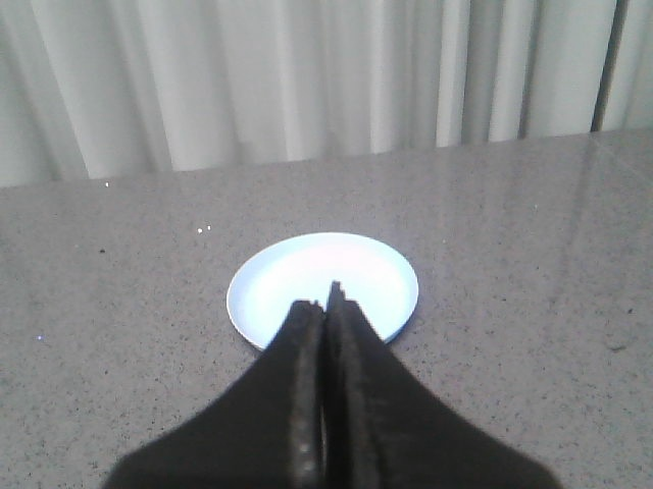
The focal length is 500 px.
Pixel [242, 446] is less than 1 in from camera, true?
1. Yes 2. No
2
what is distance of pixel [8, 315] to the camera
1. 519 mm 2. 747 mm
1
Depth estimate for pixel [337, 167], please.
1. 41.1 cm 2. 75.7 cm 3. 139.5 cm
2
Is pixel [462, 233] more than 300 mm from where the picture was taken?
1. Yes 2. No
1
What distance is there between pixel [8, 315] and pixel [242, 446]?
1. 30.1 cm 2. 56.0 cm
2
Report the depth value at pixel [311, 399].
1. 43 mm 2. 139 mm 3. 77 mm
3
